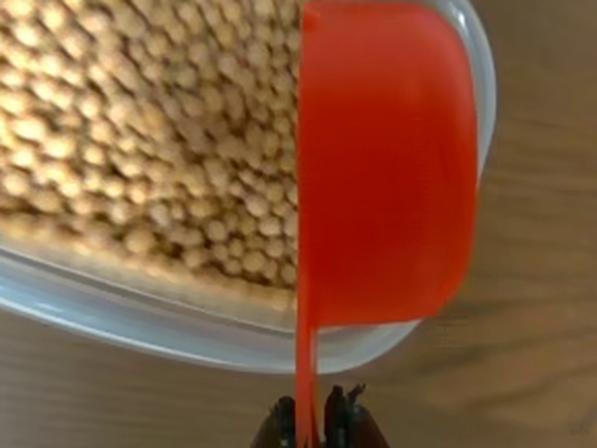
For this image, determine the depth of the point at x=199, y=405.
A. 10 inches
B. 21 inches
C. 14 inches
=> A
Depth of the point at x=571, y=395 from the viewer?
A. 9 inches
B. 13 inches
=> B
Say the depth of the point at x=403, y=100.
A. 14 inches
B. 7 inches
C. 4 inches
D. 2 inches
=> C
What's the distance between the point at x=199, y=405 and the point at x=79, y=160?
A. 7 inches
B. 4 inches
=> B
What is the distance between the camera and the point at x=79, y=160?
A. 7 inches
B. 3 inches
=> A
